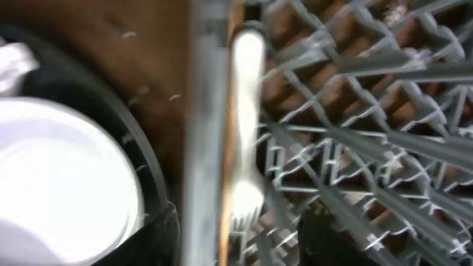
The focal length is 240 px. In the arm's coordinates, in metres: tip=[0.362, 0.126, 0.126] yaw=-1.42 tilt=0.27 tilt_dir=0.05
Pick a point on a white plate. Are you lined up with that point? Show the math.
White plate: pixel (71, 211)
Spot straight below the gripper: (230, 151)
Gap right in the picture ≈ -0.153 m
Gap up in the picture ≈ -0.065 m
Picture right, in the arm's axes = (cos(yaw), sin(yaw)) = (cos(-1.42), sin(-1.42)) = (0.150, -0.989)
Picture up, in the arm's axes = (-sin(yaw), cos(yaw)) = (0.989, 0.150)
Move = gap right · picture right + gap up · picture up = -0.153 · (0.150, -0.989) + (-0.065) · (0.989, 0.150) = (-0.087, 0.142) m
Target = tip + move = (0.362, 0.126) + (-0.087, 0.142) = (0.275, 0.268) m
Distance to move = √((-0.087)² + 0.142²) = 0.167 m
Lined up (within 0.02 m)? 0.167 ≥ 0.02, so no
